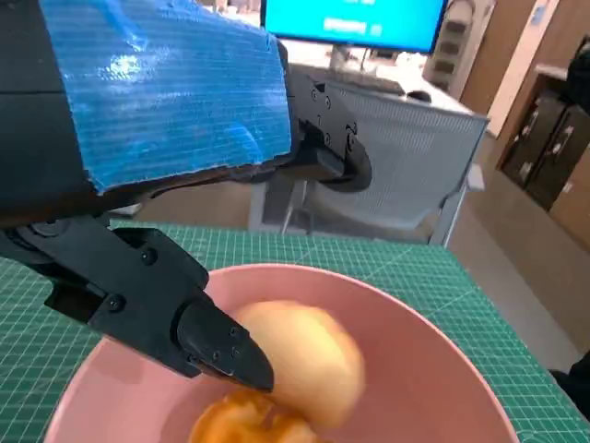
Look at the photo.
Query: Give the depth of the spot at (x=525, y=30) relative to the camera.
Result: ~3.24m
Query: Next, the distance between the spot at (x=567, y=270) and the spot at (x=525, y=30).
Result: ~2.48m
Query: Camera distance of the spot at (x=190, y=196)?
Result: ~1.91m
Query: camera to the spot at (x=464, y=79) distance pls
Result: ~4.20m
Query: Work out how far the spot at (x=456, y=167) is from the camera's viewpoint.
Result: ~0.94m
Query: Need depth of the spot at (x=451, y=91) from the camera.
Result: ~4.31m
Query: How far does the spot at (x=567, y=270) lie from the point of view of this shot?
Result: ~1.91m
Query: Depth to the spot at (x=546, y=197), please.
Result: ~2.61m
